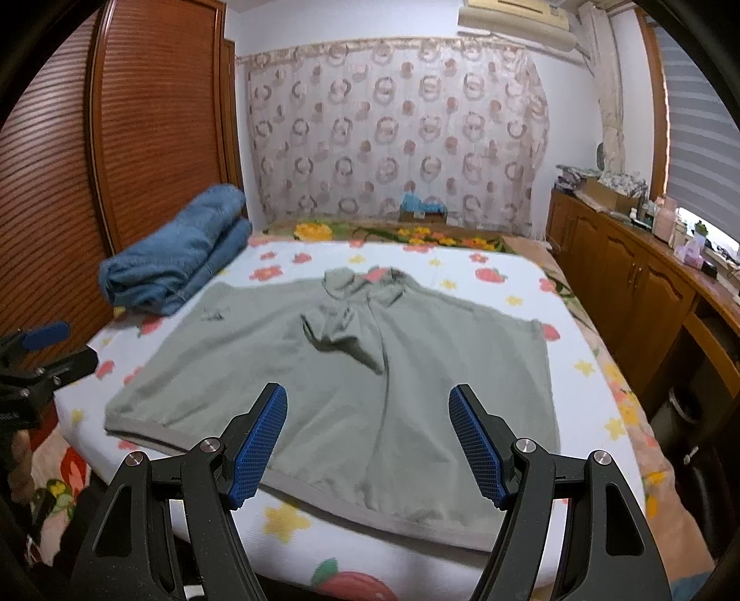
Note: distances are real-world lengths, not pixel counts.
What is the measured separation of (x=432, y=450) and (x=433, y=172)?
6.801 ft

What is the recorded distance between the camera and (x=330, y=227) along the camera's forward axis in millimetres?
1391

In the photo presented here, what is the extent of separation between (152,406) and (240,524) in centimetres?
13.9

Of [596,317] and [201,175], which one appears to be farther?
[596,317]

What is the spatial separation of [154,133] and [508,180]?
2056 millimetres

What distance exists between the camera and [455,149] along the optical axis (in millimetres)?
1718

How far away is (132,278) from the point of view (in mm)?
293

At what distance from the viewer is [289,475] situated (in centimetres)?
16.4

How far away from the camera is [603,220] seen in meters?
1.125

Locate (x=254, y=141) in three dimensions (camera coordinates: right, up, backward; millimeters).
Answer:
(-858, 1425, -1888)

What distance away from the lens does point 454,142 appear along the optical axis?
1.694m

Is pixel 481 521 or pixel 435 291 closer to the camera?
pixel 481 521

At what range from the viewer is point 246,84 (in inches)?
63.05

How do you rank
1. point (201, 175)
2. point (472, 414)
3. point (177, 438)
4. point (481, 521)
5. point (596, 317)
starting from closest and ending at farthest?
point (472, 414)
point (481, 521)
point (177, 438)
point (201, 175)
point (596, 317)

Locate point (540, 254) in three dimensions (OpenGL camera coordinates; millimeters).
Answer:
(836, 328, -1198)

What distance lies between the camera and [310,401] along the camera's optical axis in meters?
0.216

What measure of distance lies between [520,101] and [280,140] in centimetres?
177.0

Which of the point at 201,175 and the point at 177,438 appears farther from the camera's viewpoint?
the point at 201,175

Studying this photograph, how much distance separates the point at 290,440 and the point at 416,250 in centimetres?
36.0

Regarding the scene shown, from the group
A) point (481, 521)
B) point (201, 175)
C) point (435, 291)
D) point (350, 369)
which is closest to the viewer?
point (481, 521)

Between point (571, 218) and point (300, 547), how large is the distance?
2064 mm

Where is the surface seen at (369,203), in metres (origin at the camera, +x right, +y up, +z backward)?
(0.040, 0.888, -2.068)

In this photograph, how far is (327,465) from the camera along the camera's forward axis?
0.171 meters
